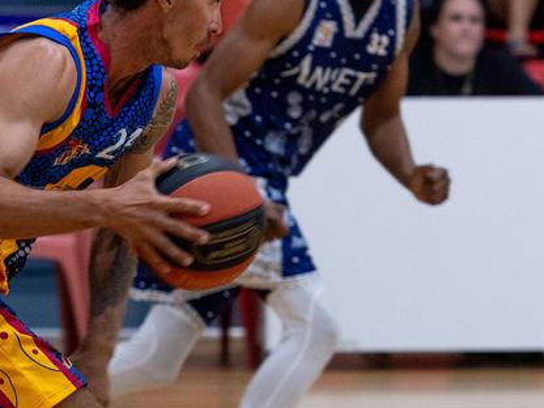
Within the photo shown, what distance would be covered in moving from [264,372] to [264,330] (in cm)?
642

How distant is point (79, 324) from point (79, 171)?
9.16 metres

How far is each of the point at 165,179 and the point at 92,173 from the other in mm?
365

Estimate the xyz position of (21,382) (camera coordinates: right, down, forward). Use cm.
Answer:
(-43, 31, 709)

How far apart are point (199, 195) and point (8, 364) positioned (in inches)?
17.6

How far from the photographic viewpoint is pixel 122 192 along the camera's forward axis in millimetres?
6543

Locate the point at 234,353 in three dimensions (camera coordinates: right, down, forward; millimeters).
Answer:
(-162, 650, 17778)

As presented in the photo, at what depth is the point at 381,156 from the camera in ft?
36.7

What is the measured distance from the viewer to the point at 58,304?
1894 cm

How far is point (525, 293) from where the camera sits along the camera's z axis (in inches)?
663

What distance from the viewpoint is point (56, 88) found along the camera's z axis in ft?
22.6

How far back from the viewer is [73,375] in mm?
7204

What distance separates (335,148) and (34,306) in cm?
276

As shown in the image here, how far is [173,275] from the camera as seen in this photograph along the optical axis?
23.4 feet

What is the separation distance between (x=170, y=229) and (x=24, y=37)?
612 millimetres

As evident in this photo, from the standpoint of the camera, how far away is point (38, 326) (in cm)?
1838

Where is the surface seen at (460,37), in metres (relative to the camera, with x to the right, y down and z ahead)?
(0.79, -0.70, 17.26)

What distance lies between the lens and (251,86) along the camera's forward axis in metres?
11.1
